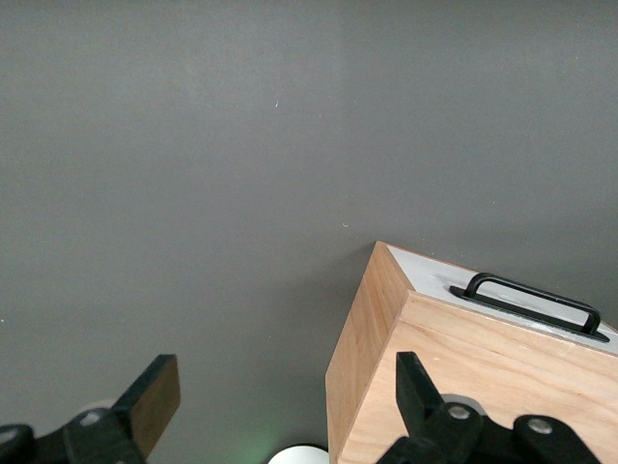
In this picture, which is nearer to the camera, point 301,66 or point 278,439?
point 301,66

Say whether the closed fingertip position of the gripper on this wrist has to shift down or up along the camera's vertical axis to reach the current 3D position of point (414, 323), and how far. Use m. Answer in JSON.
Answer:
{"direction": "down", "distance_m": 0.029}

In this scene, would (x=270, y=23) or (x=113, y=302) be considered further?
(x=113, y=302)

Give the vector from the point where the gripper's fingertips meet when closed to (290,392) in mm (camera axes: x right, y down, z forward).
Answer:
(-28, 216, 499)

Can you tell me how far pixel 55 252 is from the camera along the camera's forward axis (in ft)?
1.96

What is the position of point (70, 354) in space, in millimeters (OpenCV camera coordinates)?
(-419, 205, 645)

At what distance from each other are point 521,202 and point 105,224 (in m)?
0.65

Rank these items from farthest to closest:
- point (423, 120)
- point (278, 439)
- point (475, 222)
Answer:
point (278, 439) → point (475, 222) → point (423, 120)

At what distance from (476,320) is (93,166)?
0.56 m

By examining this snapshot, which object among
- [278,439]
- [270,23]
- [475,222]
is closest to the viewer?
[270,23]

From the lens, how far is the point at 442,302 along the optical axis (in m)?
0.39

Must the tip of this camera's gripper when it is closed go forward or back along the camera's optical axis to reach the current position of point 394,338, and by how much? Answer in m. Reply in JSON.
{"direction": "forward", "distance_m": 0.234}

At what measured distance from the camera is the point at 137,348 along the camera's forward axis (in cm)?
64.1

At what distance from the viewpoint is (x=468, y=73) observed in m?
0.53

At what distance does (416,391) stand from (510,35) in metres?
0.56

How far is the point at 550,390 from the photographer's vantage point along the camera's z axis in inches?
16.25

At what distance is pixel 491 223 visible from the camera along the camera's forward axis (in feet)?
1.90

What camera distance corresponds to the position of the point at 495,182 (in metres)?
0.56

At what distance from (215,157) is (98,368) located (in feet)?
1.41

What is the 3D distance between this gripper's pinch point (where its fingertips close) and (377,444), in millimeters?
335

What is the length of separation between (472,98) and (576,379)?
382mm

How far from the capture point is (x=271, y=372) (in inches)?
25.66

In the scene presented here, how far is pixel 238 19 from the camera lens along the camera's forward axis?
50.8 centimetres

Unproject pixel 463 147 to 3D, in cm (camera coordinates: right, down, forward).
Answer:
(22.5, -13.1, 55.2)

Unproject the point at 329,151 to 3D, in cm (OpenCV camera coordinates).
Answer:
(2.6, -12.5, 55.4)

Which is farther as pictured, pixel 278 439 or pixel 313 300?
pixel 278 439

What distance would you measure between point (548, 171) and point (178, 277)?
60.0 centimetres
